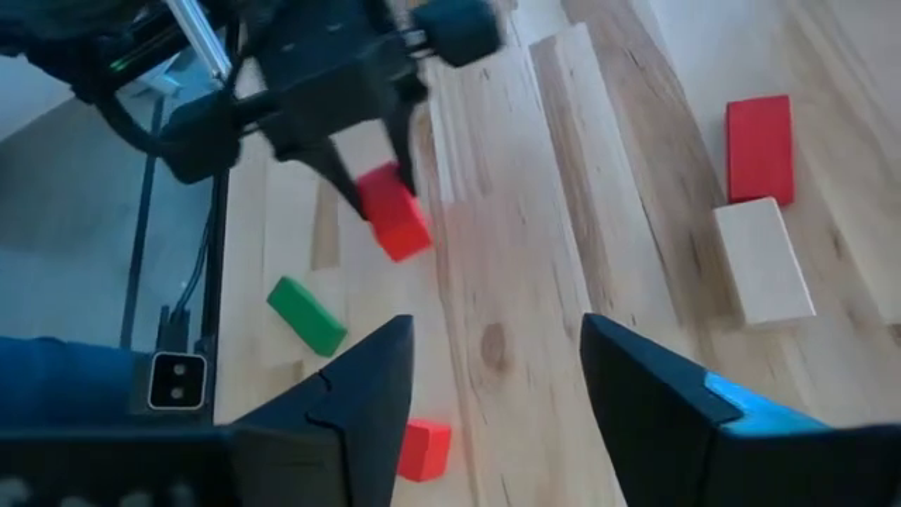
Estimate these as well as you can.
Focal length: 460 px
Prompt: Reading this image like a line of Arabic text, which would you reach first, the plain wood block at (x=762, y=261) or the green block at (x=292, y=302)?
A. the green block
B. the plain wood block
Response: B

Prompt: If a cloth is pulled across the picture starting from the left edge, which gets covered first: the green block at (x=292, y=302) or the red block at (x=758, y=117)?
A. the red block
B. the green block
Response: B

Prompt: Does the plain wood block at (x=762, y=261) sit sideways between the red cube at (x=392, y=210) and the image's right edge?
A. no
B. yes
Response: B

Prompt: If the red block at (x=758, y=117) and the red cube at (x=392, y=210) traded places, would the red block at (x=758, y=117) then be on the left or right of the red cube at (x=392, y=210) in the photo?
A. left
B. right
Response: A

